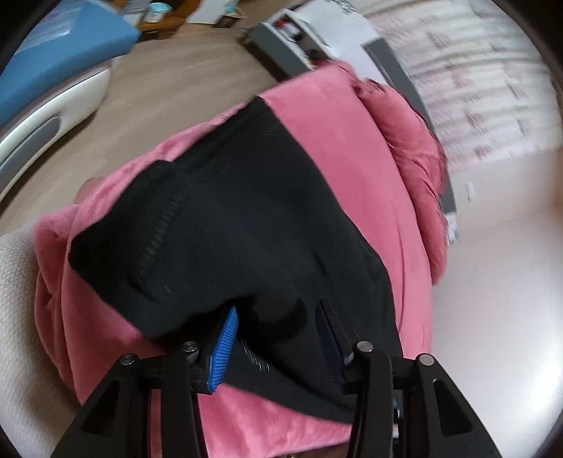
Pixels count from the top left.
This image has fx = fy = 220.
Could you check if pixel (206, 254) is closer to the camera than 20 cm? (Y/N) Y
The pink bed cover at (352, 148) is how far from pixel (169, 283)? 48.1 cm
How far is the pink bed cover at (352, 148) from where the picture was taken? 44.7 cm
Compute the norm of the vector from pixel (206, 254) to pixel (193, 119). 80.2 cm
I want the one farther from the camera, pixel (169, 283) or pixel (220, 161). Pixel (220, 161)
